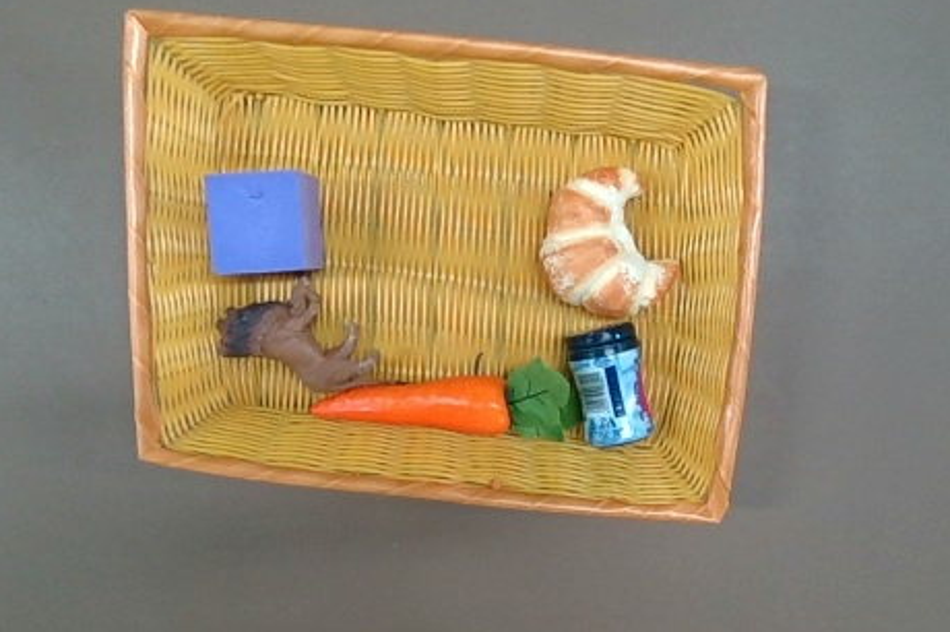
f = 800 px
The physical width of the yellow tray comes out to 39.9 cm.
